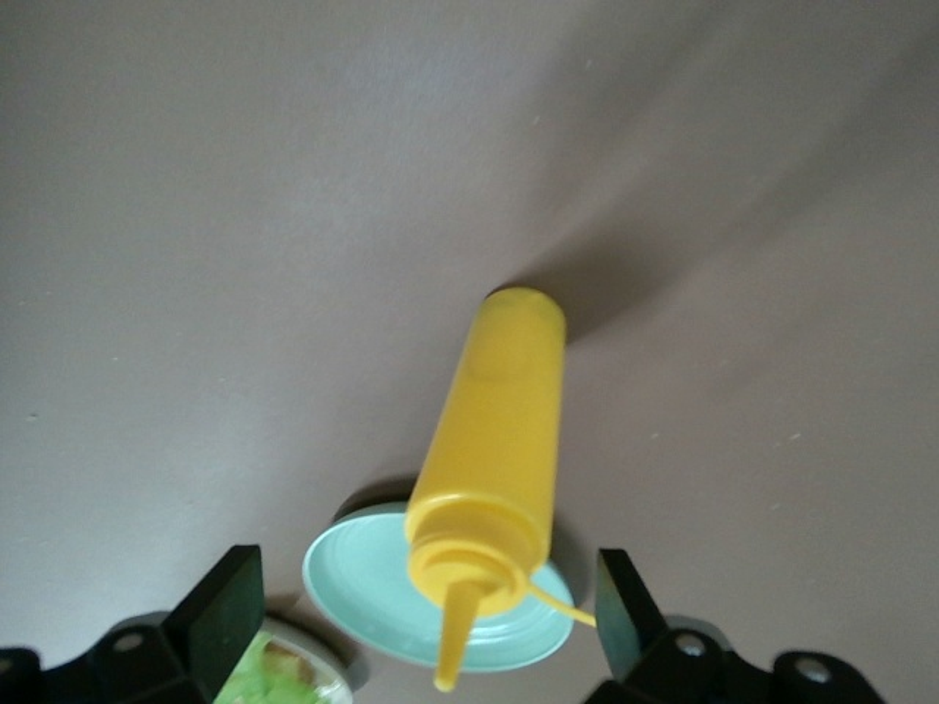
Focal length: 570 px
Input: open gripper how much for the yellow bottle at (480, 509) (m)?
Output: 0.046 metres
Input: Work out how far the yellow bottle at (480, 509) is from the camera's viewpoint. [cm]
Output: 17.0 centimetres
